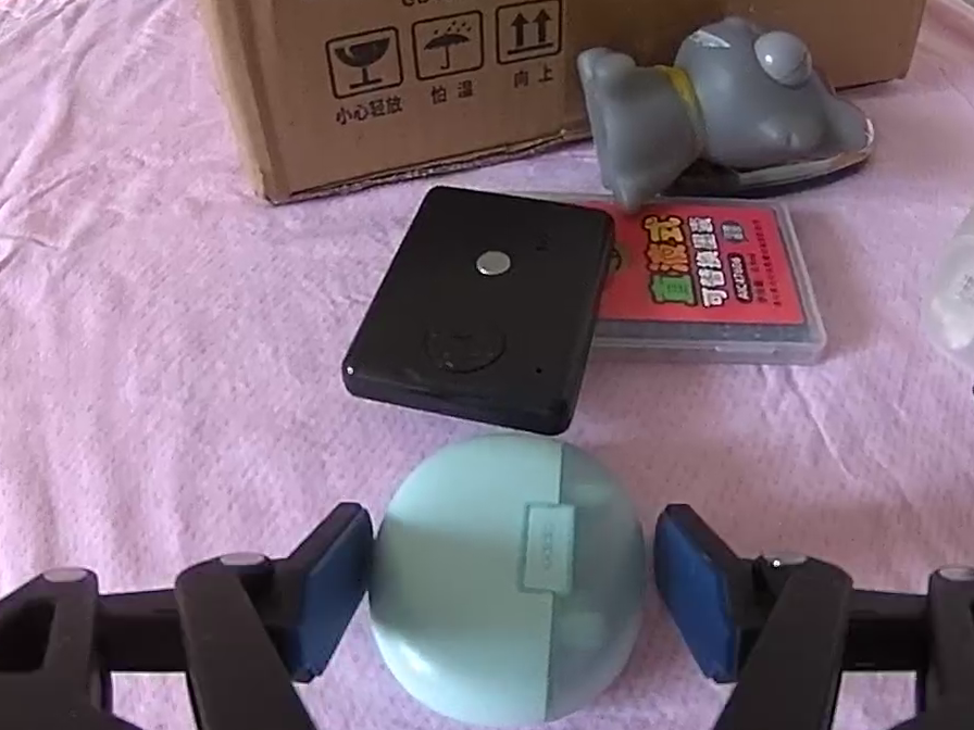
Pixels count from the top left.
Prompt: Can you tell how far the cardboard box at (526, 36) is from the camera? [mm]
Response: Approx. 223mm.

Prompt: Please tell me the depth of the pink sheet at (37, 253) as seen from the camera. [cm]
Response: Approx. 22.4cm.

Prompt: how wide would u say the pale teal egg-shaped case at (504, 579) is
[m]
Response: Approx. 0.048m.

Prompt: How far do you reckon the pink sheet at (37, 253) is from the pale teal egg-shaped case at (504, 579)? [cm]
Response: Approx. 18.9cm.

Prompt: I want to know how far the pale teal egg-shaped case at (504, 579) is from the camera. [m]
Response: Approx. 0.129m.

